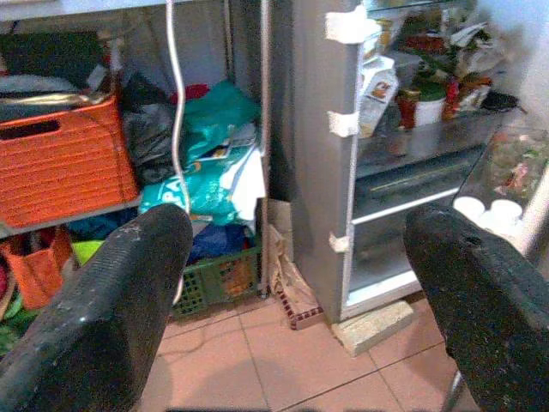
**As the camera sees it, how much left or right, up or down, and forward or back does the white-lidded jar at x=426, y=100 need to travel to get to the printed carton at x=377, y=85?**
0.133 meters left, then 0.005 meters up, then 0.083 meters back.

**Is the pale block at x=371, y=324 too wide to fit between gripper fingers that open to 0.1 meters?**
No.

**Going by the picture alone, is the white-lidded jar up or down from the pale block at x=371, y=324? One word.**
Up.

